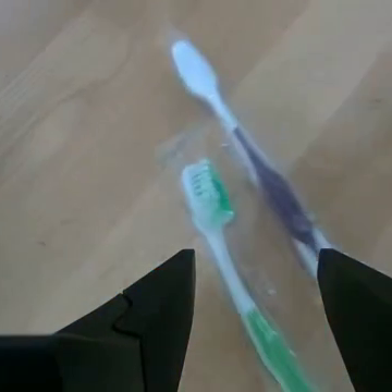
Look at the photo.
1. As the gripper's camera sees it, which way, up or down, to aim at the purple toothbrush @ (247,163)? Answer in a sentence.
Nudge it up.
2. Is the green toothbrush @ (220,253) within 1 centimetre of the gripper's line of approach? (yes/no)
No
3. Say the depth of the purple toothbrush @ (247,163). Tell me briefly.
Estimated at 14.9 centimetres.
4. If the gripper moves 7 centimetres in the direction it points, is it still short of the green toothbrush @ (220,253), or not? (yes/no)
No
